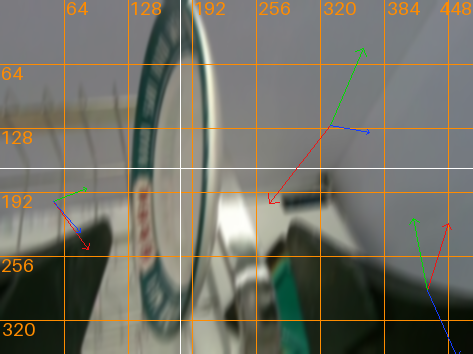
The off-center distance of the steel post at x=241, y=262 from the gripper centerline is 2 cm to the right.
